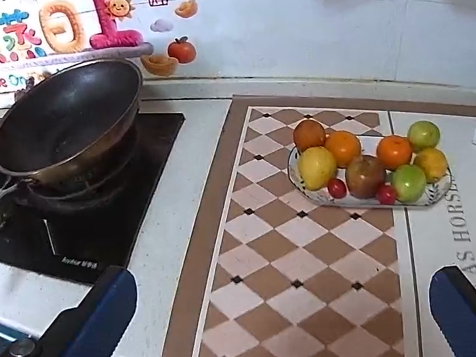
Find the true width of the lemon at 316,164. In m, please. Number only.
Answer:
0.060
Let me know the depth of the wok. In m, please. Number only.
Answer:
0.643
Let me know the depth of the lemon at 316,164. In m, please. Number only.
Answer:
0.561
